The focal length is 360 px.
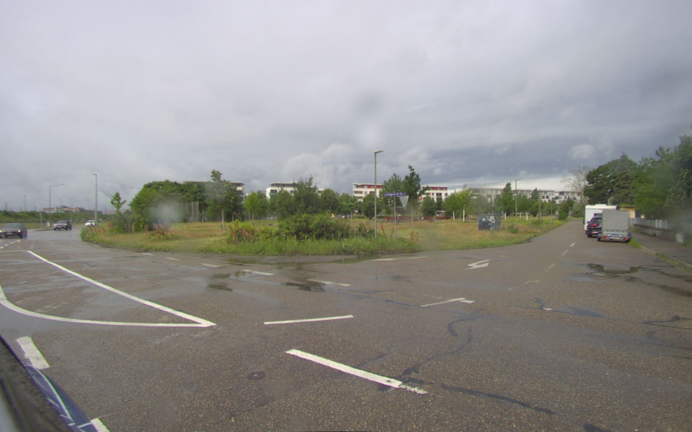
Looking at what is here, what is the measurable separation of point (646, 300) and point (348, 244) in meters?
12.5

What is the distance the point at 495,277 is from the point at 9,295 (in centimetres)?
1166

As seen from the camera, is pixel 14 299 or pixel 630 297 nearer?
pixel 630 297

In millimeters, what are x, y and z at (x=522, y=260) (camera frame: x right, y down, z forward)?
(6886, 1669, 13650)

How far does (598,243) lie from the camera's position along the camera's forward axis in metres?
23.3

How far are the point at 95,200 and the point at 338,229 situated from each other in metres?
47.9

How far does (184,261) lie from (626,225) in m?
25.4

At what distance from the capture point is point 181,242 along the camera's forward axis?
25.9 m

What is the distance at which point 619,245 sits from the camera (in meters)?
22.4

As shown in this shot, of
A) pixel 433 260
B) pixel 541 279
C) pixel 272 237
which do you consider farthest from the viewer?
pixel 272 237

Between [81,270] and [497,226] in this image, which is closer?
[81,270]

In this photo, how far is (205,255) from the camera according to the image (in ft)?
59.6

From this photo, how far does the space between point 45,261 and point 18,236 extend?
29847 mm

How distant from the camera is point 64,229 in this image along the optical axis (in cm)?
6288

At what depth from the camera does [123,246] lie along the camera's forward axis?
22.0 m

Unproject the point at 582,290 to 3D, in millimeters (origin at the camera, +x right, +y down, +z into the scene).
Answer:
(5198, 1585, 7714)

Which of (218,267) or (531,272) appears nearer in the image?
(531,272)

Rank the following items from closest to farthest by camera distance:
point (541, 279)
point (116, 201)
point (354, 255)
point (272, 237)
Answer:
1. point (541, 279)
2. point (354, 255)
3. point (272, 237)
4. point (116, 201)

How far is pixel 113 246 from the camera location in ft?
76.0

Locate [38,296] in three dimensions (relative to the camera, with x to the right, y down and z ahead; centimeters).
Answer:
(-651, 171, 773)

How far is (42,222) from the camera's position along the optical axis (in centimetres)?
6095

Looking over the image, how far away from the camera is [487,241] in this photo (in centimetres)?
2623

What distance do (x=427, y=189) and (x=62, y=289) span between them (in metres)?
33.5
